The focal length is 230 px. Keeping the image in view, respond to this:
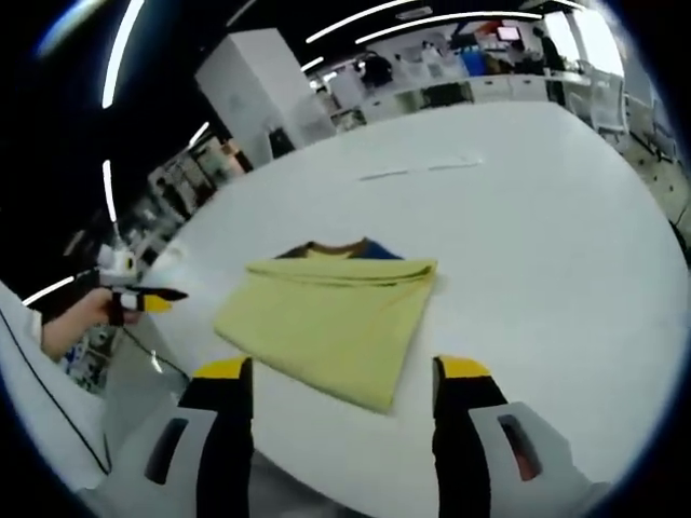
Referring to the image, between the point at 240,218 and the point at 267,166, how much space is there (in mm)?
729

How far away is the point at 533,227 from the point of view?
23.0 centimetres

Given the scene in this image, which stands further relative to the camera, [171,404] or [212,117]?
[212,117]

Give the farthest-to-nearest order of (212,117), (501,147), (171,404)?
(212,117) > (501,147) > (171,404)

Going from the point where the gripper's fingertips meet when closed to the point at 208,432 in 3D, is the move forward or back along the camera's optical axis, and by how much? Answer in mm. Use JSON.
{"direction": "back", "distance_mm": 76}

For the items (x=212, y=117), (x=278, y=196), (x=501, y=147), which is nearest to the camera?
(x=501, y=147)

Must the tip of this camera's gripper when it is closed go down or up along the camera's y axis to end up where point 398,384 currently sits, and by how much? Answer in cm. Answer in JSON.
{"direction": "down", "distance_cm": 6.6}

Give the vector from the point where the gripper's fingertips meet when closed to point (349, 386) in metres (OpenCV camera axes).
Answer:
(-0.004, 0.069, 0.072)

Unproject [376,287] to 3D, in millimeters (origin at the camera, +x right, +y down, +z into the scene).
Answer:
(43, 35, 286)

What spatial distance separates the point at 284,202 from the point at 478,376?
69.9cm

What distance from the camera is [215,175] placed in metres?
6.191

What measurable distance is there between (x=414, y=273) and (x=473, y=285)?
0.073 metres

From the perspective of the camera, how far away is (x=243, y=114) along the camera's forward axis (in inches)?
99.50

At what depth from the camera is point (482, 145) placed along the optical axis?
430 mm

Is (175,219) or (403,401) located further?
(175,219)

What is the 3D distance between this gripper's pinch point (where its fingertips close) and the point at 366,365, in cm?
9.5

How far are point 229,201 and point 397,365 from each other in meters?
1.294

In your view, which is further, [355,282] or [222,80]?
[222,80]

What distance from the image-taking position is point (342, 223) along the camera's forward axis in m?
0.443

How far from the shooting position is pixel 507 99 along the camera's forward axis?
1268 mm

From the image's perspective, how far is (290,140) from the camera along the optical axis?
8.639ft

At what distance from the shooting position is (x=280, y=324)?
1.027 feet

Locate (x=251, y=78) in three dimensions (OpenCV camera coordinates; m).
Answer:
(-1.146, -2.298, 2.046)

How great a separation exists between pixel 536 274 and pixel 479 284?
7.4 cm

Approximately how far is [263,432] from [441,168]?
552 millimetres

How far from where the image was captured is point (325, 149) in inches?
38.04

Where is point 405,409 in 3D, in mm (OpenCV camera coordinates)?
(59, 139, 175)
